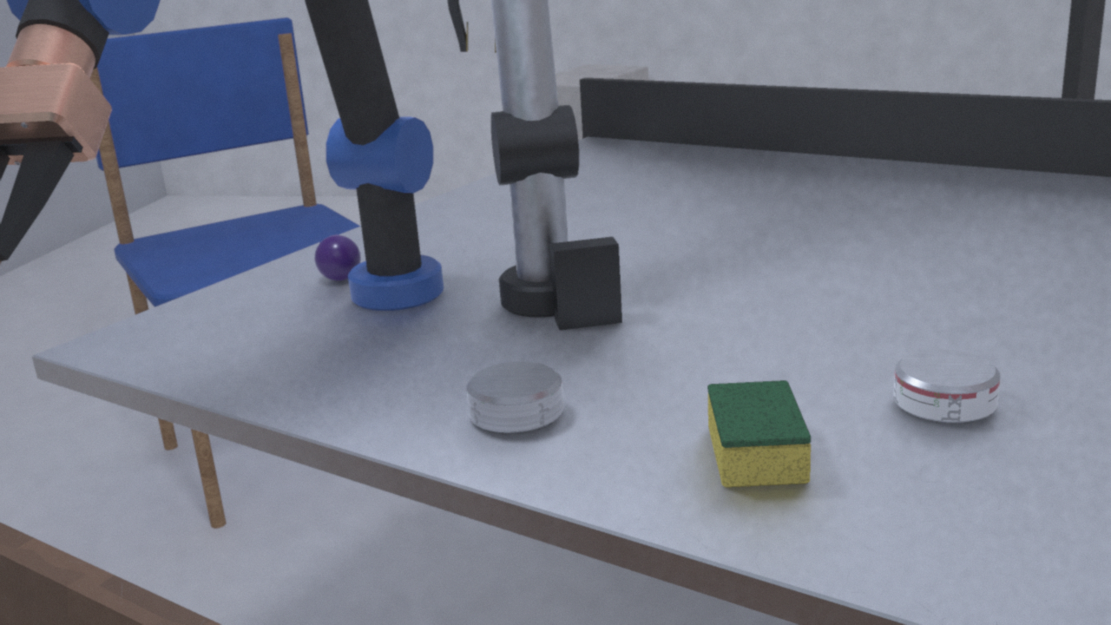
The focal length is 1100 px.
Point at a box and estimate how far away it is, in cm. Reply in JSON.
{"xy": [586, 283], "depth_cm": 114.7}
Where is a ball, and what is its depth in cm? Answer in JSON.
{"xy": [337, 257], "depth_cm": 132.8}
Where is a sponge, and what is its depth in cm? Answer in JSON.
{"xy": [759, 434], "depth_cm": 83.2}
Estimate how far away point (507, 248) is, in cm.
144.1
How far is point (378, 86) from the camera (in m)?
1.17
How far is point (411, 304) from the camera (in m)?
1.25
